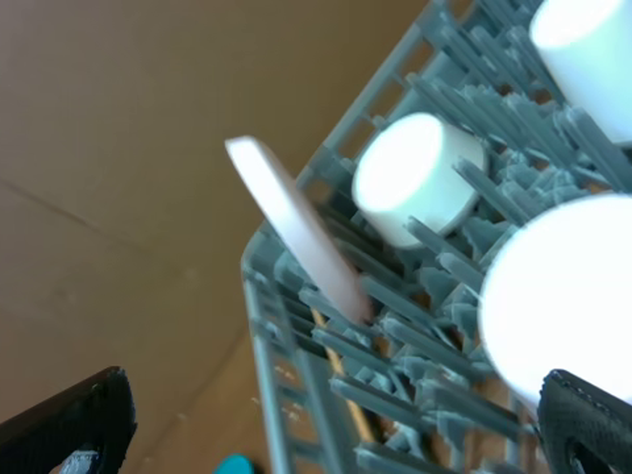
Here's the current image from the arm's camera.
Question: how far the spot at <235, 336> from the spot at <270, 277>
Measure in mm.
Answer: 195

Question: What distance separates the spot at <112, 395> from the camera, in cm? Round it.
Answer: 9

